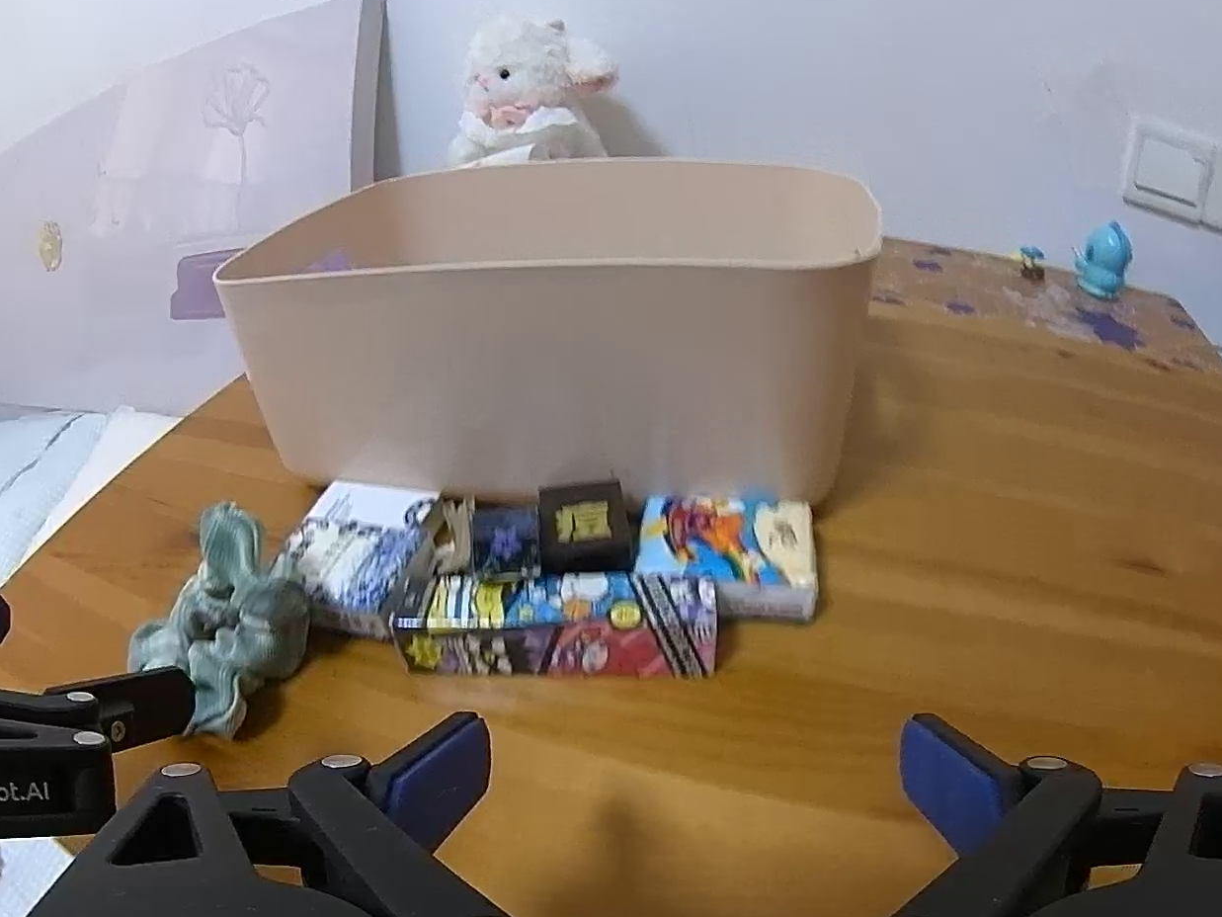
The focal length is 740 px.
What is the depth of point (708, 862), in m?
0.194
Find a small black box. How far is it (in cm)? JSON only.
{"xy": [587, 534], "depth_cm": 25.6}
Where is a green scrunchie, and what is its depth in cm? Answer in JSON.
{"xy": [235, 627], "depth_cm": 24.2}
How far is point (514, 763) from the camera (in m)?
0.219
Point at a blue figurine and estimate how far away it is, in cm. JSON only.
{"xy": [1102, 262], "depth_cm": 54.9}
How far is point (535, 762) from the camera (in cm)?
21.9
